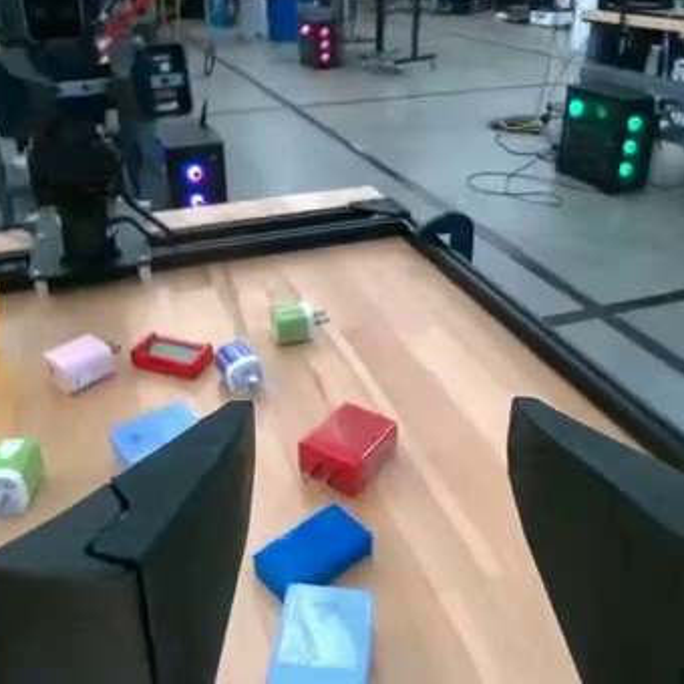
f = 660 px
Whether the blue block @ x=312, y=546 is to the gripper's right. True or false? false
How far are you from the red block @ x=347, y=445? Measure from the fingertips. 32.8 centimetres
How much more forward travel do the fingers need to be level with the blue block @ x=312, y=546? 20.6 centimetres
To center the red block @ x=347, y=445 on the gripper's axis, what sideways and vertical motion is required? 0.3 centimetres to the right; 17.4 centimetres down
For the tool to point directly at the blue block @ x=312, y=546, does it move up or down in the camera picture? down
